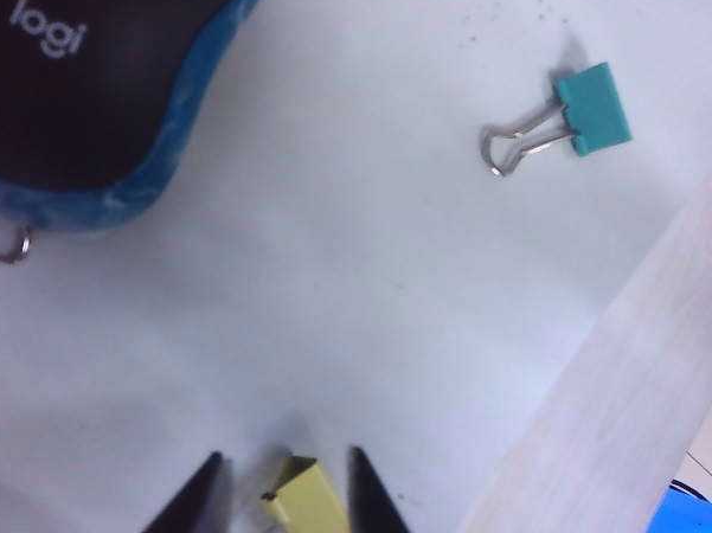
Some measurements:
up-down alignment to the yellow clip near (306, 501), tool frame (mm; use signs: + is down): 43
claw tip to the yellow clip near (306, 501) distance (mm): 49
